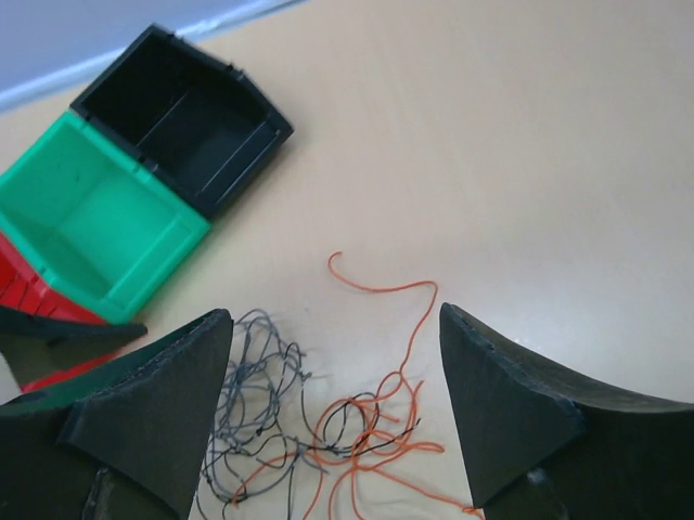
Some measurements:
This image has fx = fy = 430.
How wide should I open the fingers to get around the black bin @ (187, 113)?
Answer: Approx. 11.5 cm.
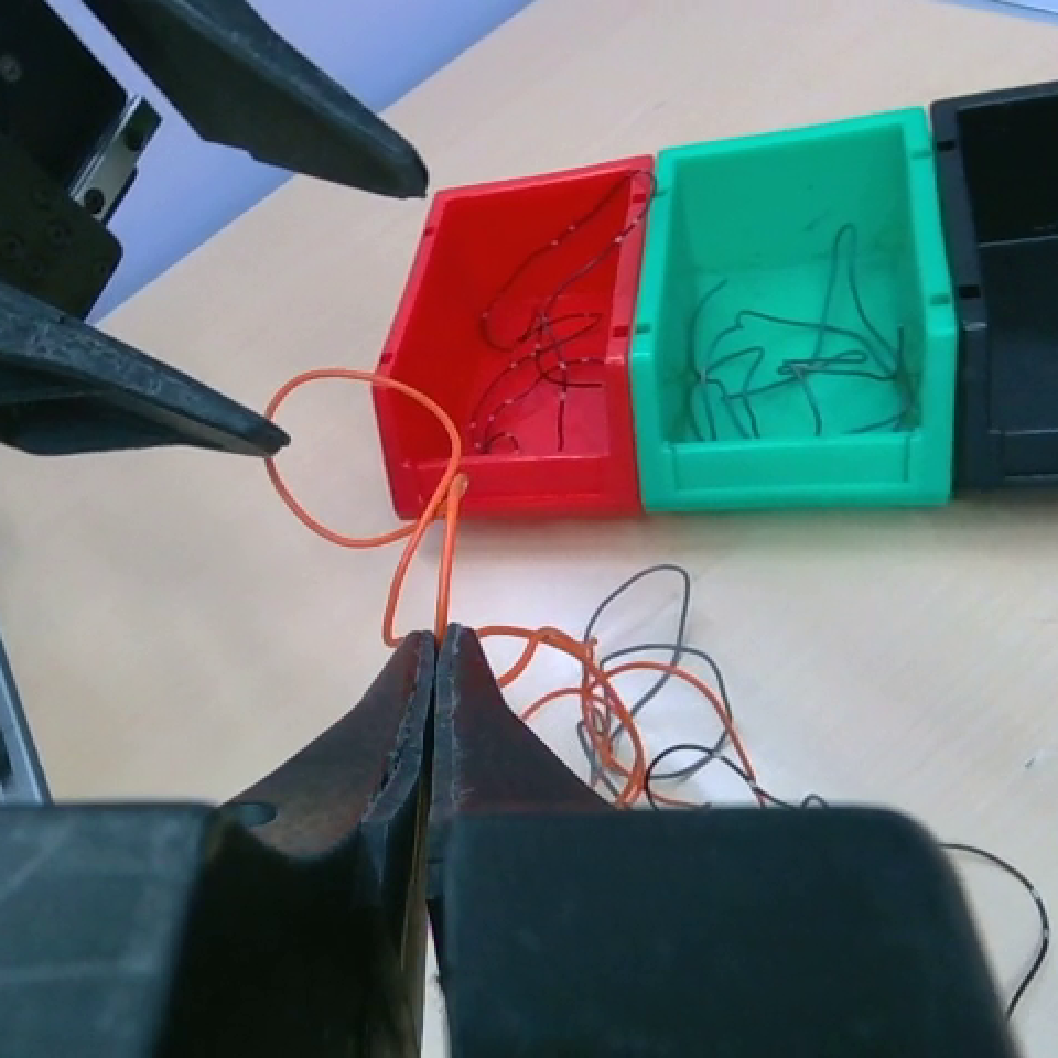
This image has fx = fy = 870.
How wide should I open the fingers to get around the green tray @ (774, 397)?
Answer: Approx. 11.9 cm.
